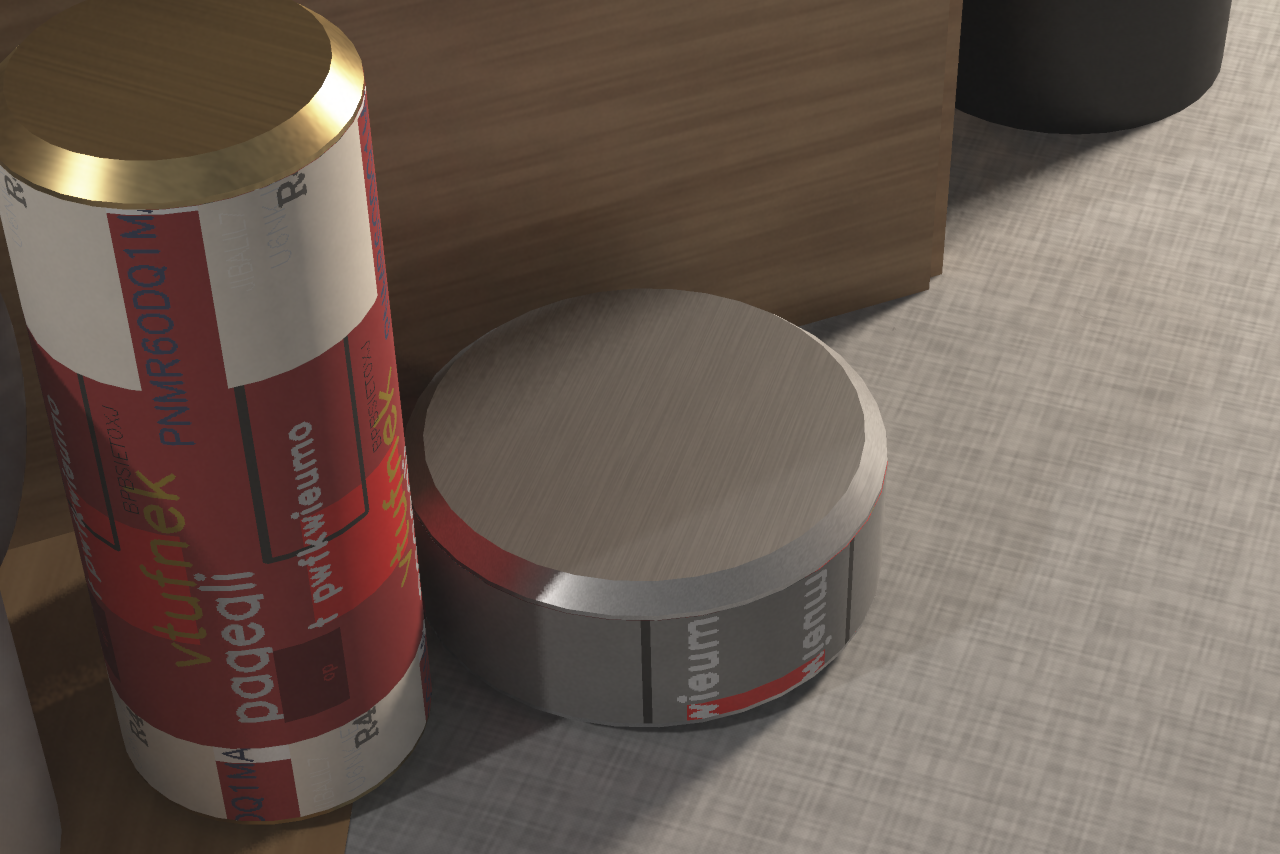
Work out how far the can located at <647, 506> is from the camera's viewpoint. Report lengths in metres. 0.421 metres
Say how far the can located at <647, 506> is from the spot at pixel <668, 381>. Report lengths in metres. 0.033 metres
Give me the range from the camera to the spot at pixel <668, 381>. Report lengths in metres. 0.445 metres
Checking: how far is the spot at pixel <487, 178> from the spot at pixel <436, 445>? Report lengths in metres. 0.054 metres
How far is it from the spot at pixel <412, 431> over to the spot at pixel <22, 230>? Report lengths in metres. 0.112 metres
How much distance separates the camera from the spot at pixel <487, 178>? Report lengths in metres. 0.457 metres
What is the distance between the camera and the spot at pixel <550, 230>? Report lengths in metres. 0.470 metres
